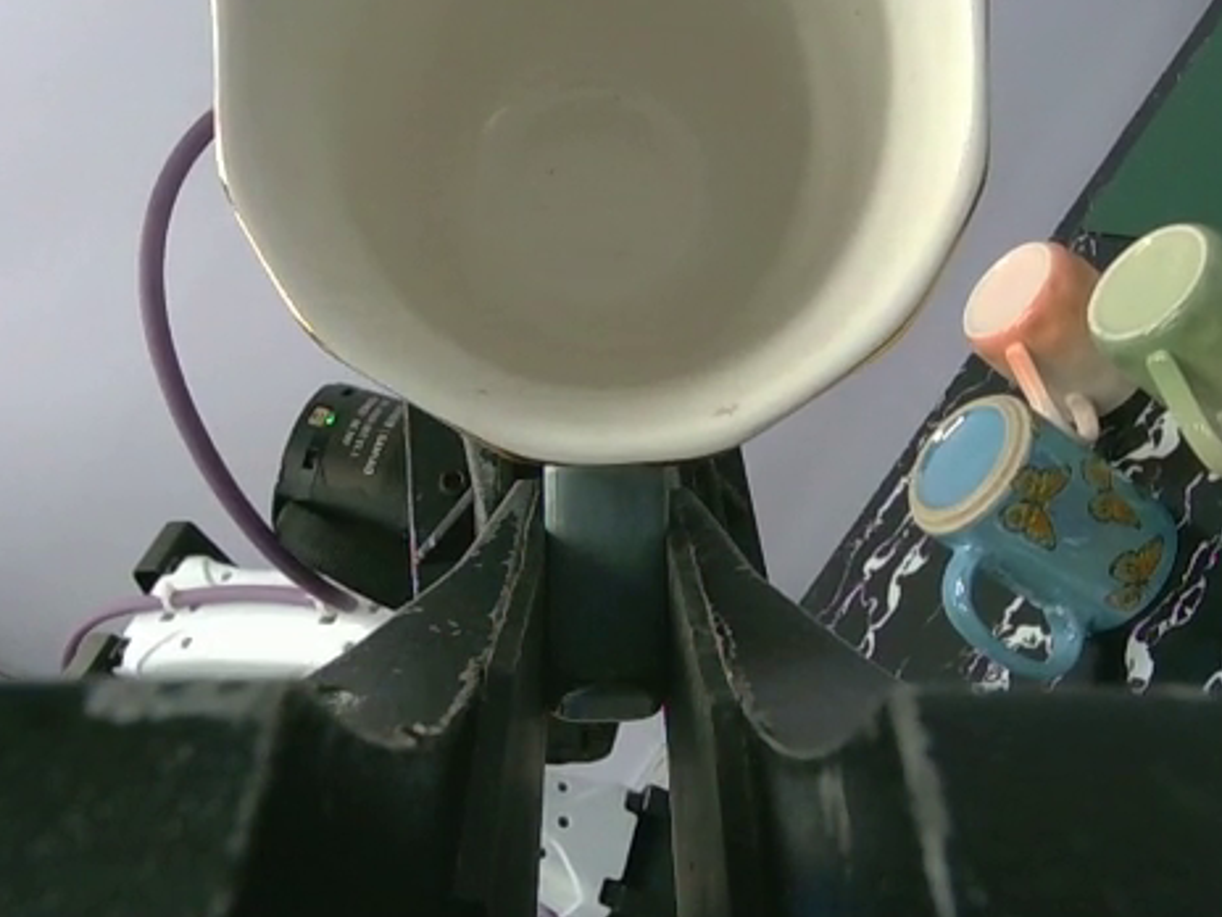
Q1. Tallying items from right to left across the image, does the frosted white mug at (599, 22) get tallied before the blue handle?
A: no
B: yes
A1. A

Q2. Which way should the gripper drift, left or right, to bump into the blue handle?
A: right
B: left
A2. A

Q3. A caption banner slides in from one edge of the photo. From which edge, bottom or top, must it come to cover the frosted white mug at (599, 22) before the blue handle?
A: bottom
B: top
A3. B

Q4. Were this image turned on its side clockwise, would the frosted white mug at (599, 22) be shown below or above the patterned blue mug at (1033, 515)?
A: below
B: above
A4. B

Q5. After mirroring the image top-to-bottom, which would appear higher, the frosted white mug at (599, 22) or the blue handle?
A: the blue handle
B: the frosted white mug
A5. A

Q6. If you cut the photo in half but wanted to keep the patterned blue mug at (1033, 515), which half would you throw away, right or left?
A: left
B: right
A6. A

